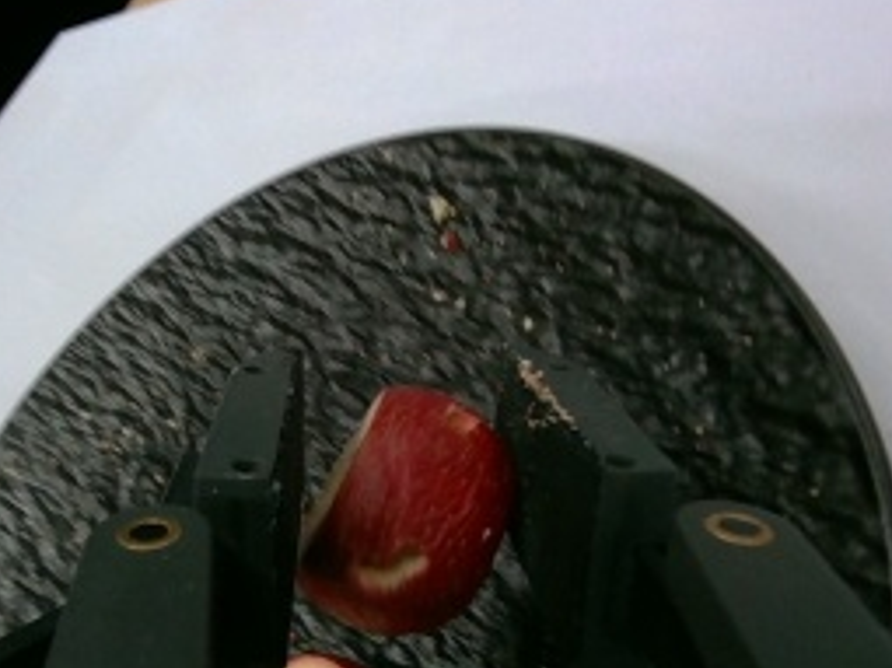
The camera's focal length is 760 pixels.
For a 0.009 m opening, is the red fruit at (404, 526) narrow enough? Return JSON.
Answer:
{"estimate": false}
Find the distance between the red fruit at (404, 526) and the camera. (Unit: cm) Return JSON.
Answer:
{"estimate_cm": 8.5}
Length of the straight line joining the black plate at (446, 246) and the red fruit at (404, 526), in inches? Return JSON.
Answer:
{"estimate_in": 3.5}
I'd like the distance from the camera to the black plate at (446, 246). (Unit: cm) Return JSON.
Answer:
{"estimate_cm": 16.2}
